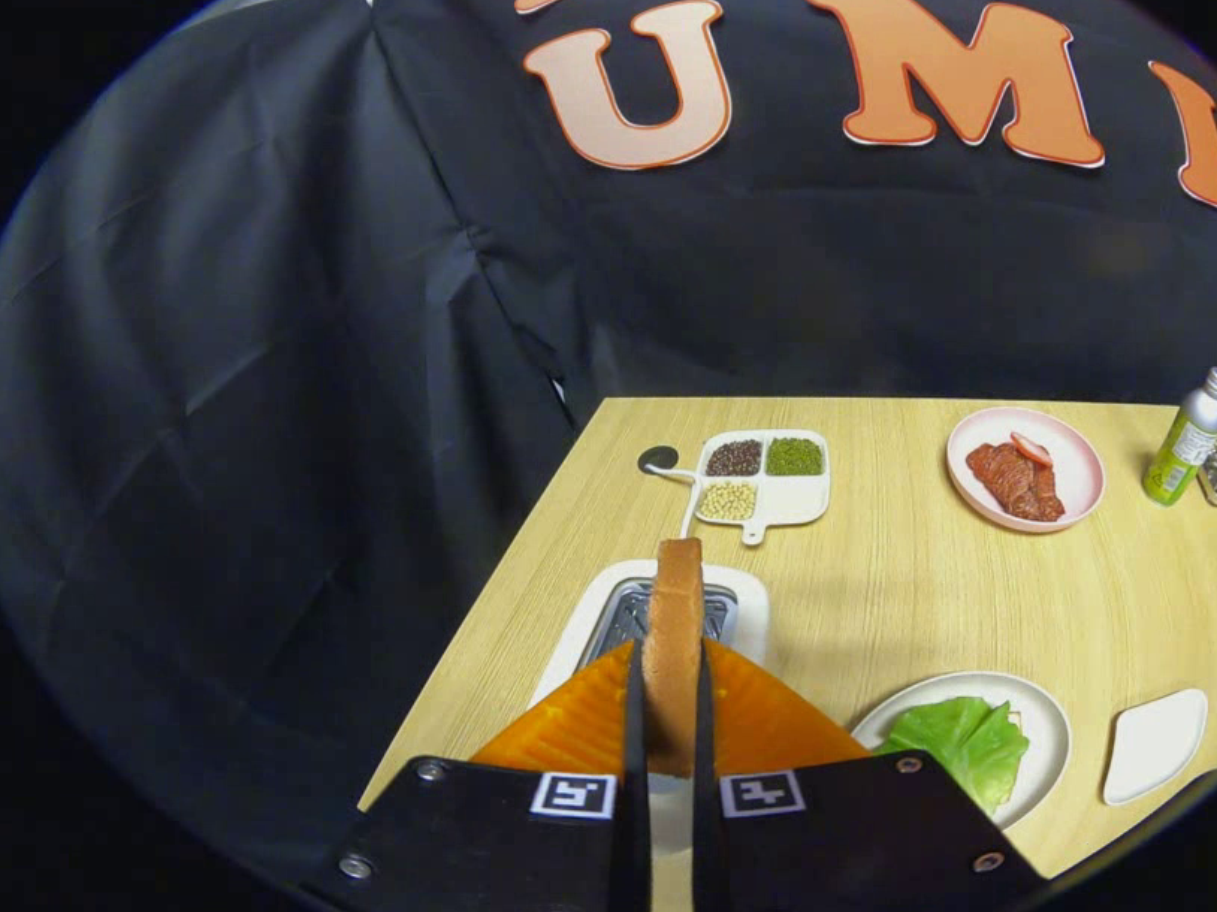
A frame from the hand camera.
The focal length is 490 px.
- Of the two ends of the x-interval covering the white toaster and the leafy greens, which, left or right, is set by the white toaster?
- Left.
- If a reach ended at the white toaster instead of the leafy greens, which way must the arm go to fix it, left or right?
- Right.
- A crop window starts centred on the image; to bring it closer to the divided white dish @ [800, 500], should it slide left or right?
- Right.
- If the divided white dish @ [800, 500] were nudged toward the picture's centre line, which way would it travel, left or right?
- Left.
- Scanning the photo bottom row first and moving up, which gets encountered later, the white toaster or the leafy greens?
- The white toaster.
